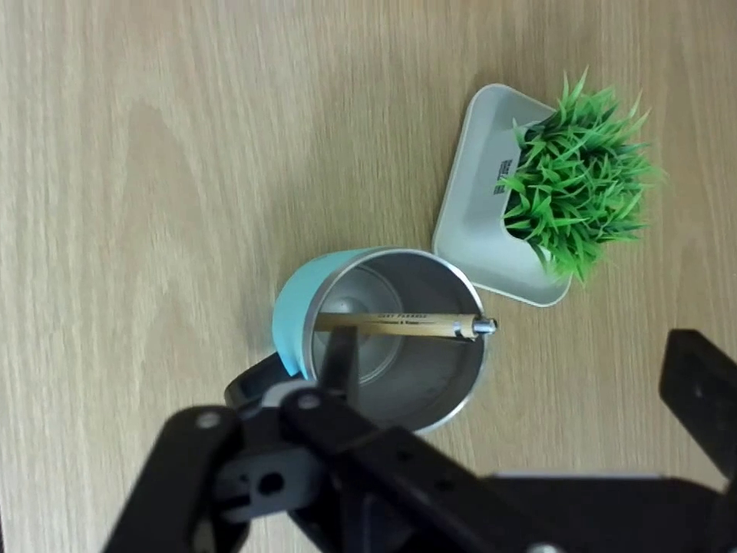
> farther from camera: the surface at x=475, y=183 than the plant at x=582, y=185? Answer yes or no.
yes
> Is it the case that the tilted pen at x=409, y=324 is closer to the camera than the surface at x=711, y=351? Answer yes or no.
no
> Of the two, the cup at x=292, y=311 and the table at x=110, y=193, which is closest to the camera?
It's the cup.
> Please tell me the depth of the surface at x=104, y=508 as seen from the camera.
Estimated at 31.9 cm.
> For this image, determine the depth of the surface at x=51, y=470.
I'd say 31.1 cm.
